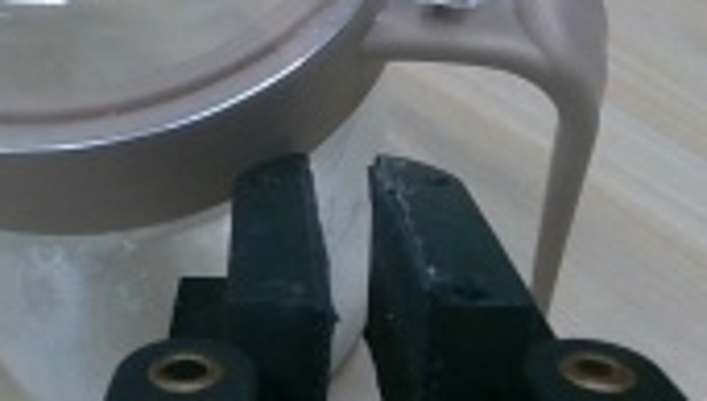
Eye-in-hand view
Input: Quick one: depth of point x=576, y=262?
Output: Roughly 18.9 centimetres.
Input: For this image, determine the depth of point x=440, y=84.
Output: Roughly 21.6 centimetres.
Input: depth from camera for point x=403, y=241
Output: Roughly 8.6 centimetres.
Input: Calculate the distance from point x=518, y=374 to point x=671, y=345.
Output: Roughly 11.7 centimetres.
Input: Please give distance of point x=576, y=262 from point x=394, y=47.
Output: Roughly 9.6 centimetres.
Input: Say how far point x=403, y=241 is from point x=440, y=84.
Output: Roughly 13.4 centimetres.
